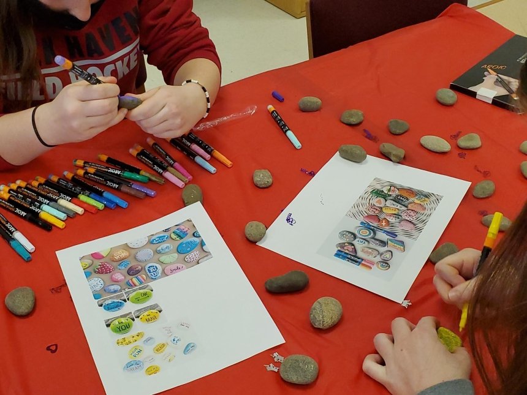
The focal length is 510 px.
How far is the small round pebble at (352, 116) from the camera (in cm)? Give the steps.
Opposite edges: (340, 117), (364, 117)
Physical span: about 5.1 cm
Span in pixels = 364 - 340 = 24 px
Depth = focal length * physical span / span in pixels = 510 * 5.1 / 24 = 108.4 cm
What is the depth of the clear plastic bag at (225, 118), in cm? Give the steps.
Opposite edges: (193, 130), (257, 108)
Physical span: about 14.4 cm
Span in pixels = sqrt((257 - 193)^2 + (130 - 108)^2) = 68 px
Depth = focal length * physical span / span in pixels = 510 * 14.4 / 68 = 108.0 cm
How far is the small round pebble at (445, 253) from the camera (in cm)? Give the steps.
Opposite edges: (428, 259), (455, 245)
Physical span: about 4.8 cm
Span in pixels = sqrt((455 - 428)^2 + (259 - 245)^2) = 30 px
Depth = focal length * physical span / span in pixels = 510 * 4.8 / 30 = 81.6 cm
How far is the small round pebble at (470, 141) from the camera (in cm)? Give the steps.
Opposite edges: (457, 141), (481, 141)
Physical span: about 4.9 cm
Span in pixels = 481 - 457 = 24 px
Depth = focal length * physical span / span in pixels = 510 * 4.9 / 24 = 104.1 cm
